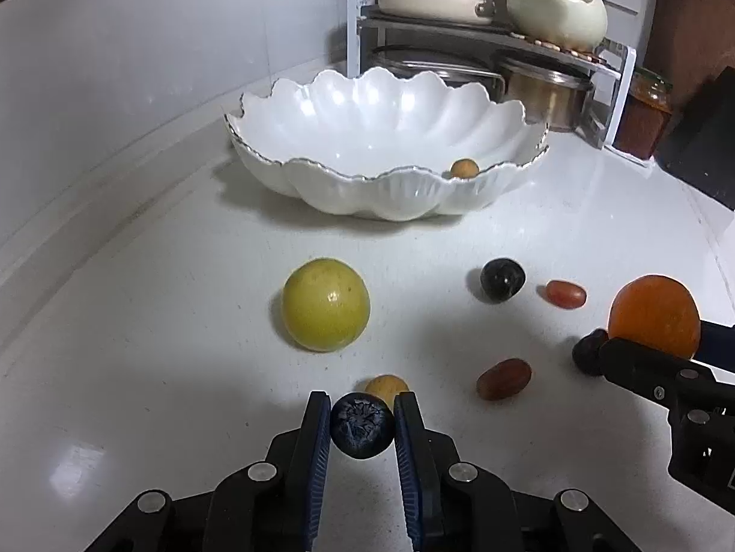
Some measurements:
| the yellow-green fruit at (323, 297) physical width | 4.5 cm |
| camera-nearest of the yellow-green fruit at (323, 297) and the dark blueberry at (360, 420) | the dark blueberry |
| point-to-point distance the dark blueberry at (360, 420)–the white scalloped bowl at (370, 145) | 32.1 cm |
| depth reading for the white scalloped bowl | 35.7 cm |
